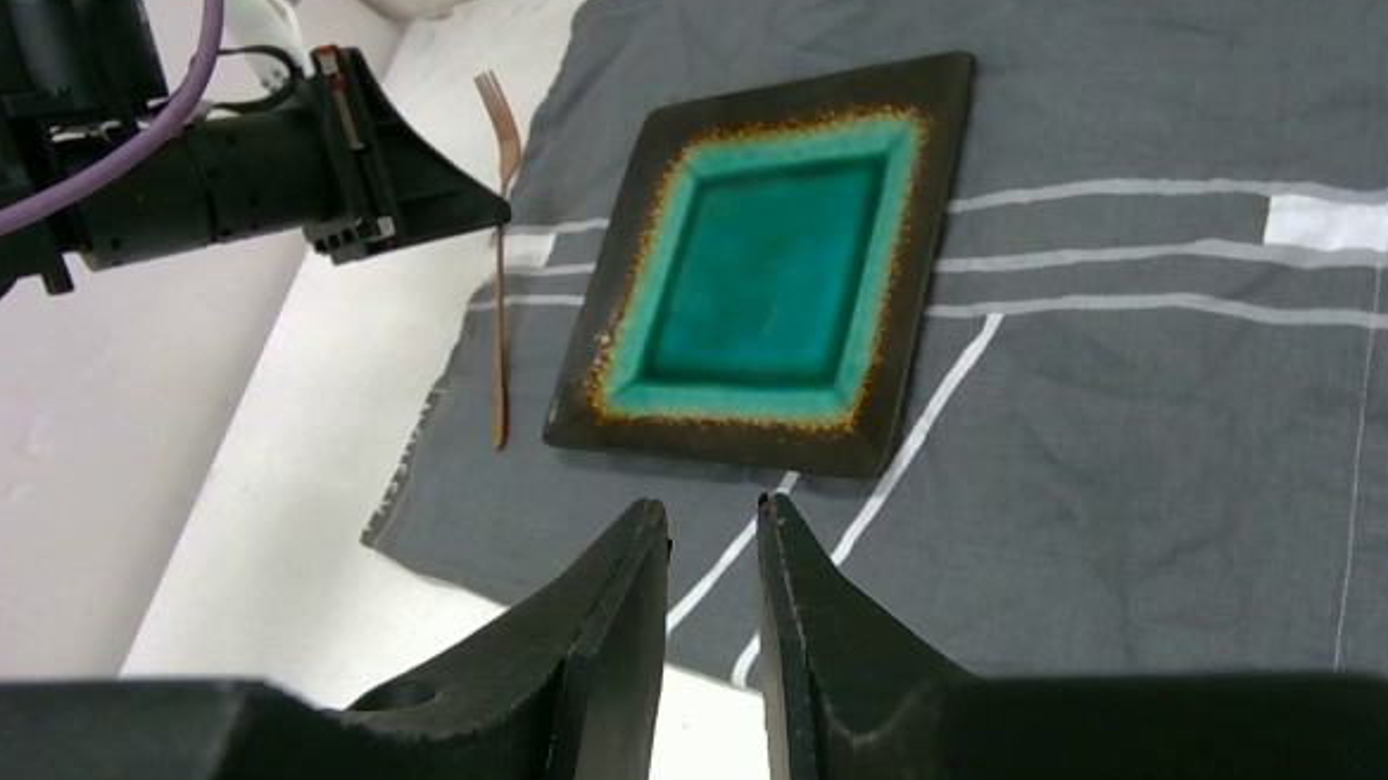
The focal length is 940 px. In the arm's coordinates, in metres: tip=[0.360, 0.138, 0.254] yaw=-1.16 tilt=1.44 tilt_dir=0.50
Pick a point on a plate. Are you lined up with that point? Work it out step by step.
Plate: pixel (778, 269)
Spot straight below the gripper: (1108, 736)
Offset right in the image ≈ -0.109 m
Offset up in the image ≈ 0.231 m
Image right, in the arm's axes = (cos(yaw), sin(yaw)) = (cos(-1.16), sin(-1.16)) = (0.399, -0.917)
Image up, in the arm's axes = (-sin(yaw), cos(yaw)) = (0.917, 0.399)
Move = offset right × image right + offset up × image up = -0.109 × (0.399, -0.917) + 0.231 × (0.917, 0.399) = (0.168, 0.192) m
Target = tip + move = (0.360, 0.138) + (0.168, 0.192) = (0.528, 0.330) m
Distance to move = √(0.168² + 0.192²) = 0.255 m
Lined up (within 0.02 m)? 0.255 ≥ 0.02, so no
